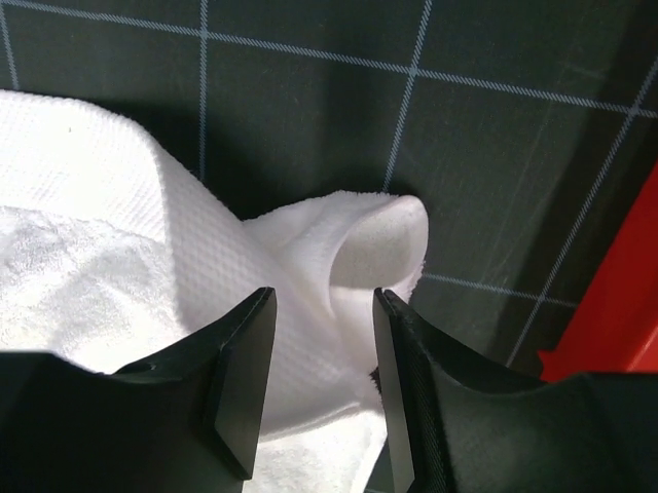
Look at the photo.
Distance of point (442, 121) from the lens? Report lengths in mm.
The camera is 201 mm from point (442, 121).
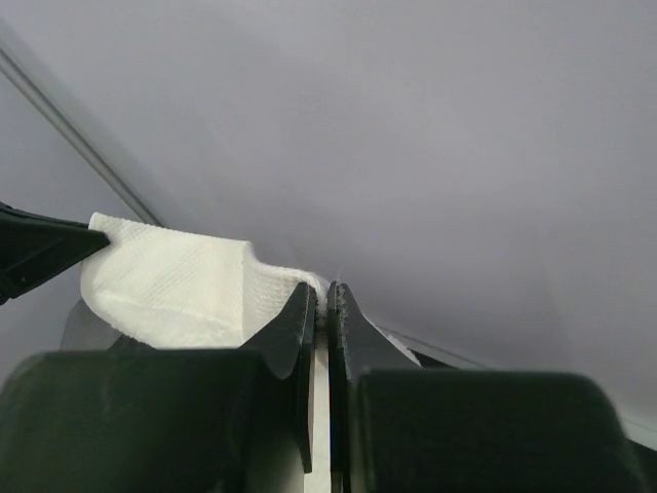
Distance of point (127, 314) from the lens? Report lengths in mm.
The camera is 300 mm from point (127, 314).
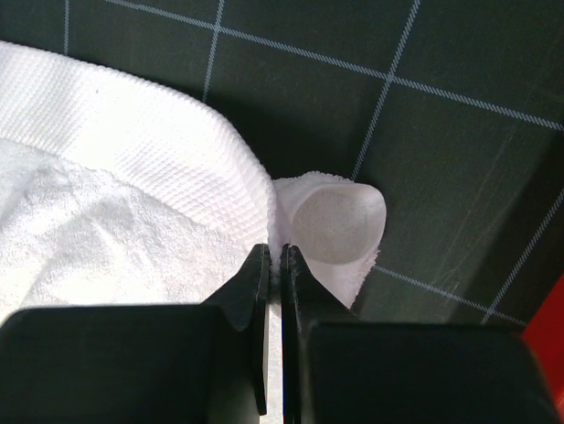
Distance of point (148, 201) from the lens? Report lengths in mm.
The camera is 229 mm from point (148, 201).
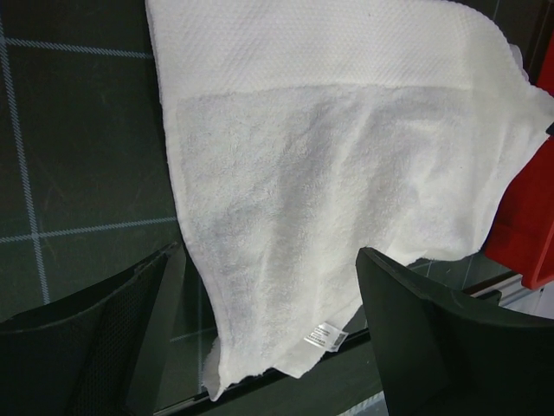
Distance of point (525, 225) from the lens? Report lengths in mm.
The camera is 458 mm from point (525, 225).
